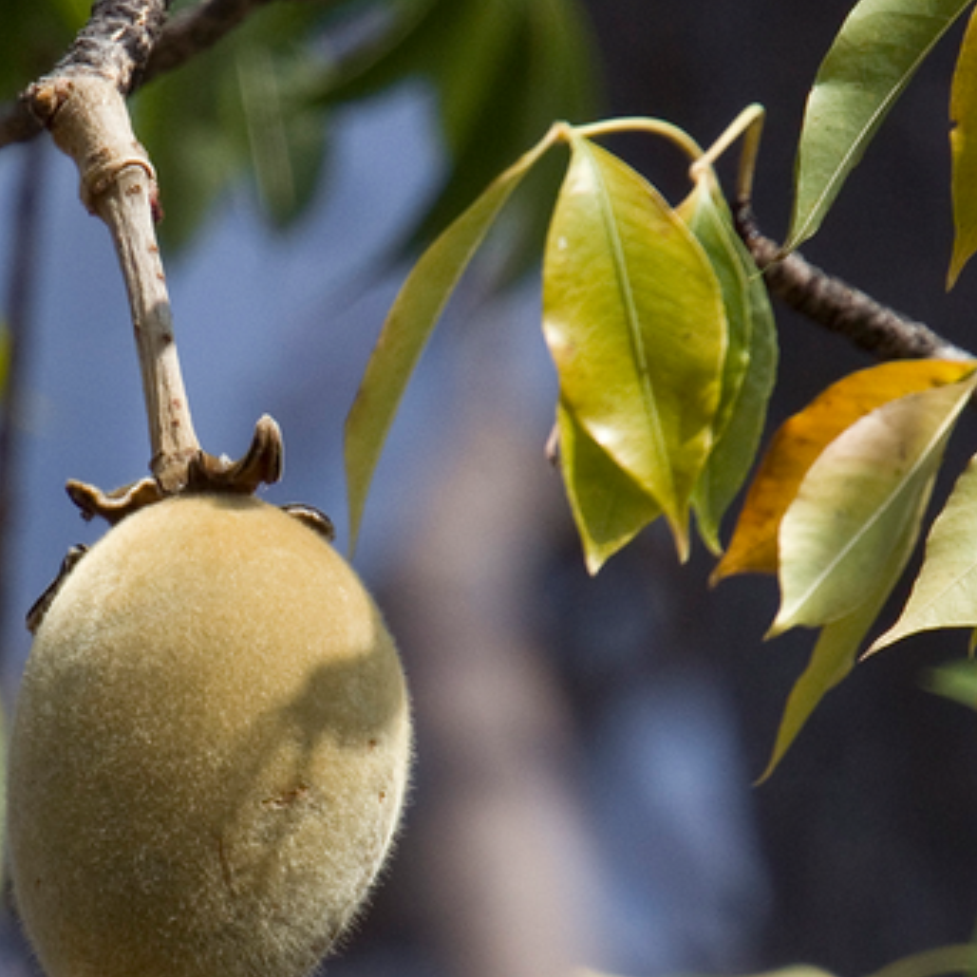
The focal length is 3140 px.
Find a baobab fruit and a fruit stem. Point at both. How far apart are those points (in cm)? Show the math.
Baobab fruit: pixel (203, 770), depth ≈ 72.5 cm
Fruit stem: pixel (135, 246), depth ≈ 70.0 cm
Gap in the image plane ≈ 11.8 cm
Depth gap = 72.5 - 70.0 = 2.5 cm
Straight-line distance = √(gap in the image plane² + depth gap²) = √(11.8² + 2.5²) = 12.1 cm
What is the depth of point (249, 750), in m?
0.728
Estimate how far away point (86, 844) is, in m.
0.726
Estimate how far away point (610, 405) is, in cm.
75.9
